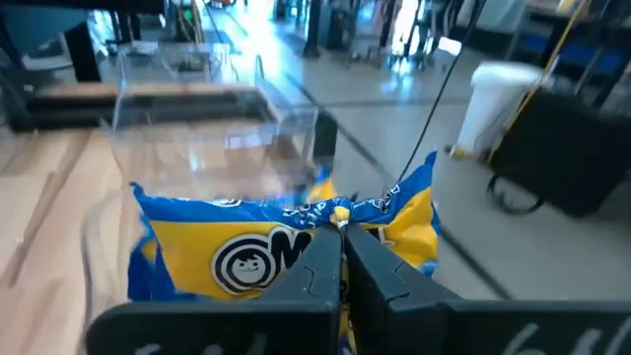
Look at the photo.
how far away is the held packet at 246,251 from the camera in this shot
Approx. 0.4 ft.

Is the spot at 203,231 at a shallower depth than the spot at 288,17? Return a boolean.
True

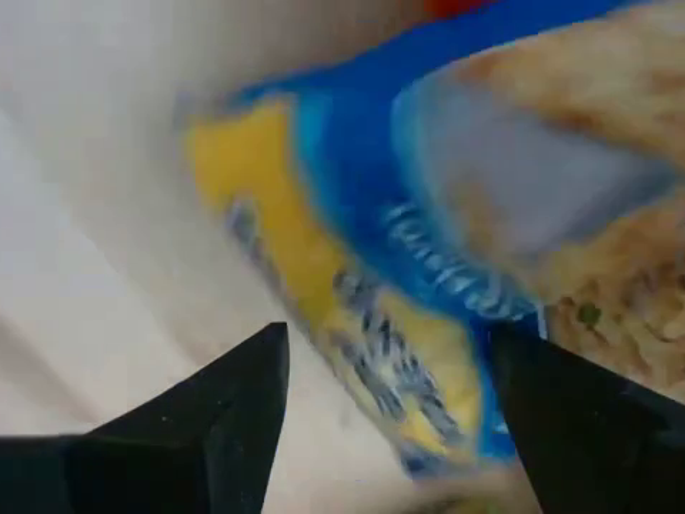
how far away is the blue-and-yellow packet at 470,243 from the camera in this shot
Approx. 0.3 ft.

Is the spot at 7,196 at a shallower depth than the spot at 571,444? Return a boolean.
False

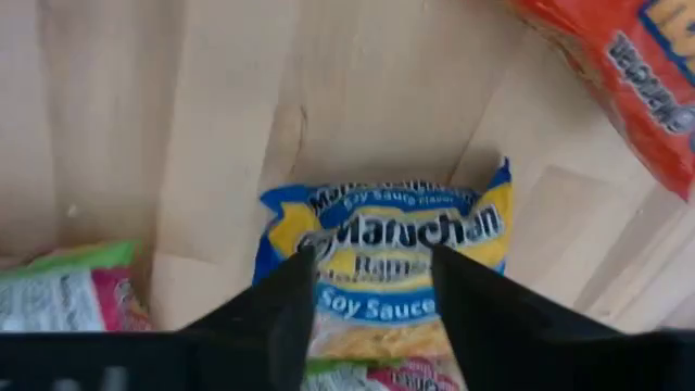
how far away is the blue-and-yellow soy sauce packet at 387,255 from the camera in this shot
Approx. 0.5 ft.

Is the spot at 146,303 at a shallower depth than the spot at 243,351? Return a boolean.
False

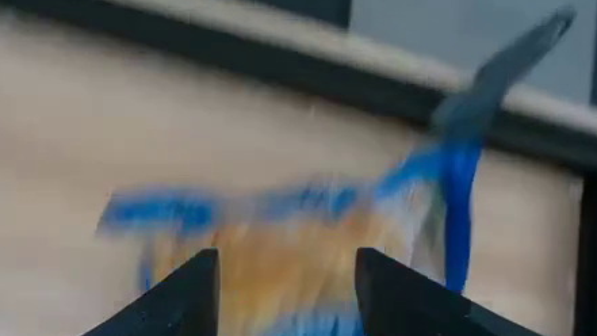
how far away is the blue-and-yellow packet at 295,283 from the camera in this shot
Approx. 0.5 ft.

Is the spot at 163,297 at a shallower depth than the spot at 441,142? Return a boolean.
True

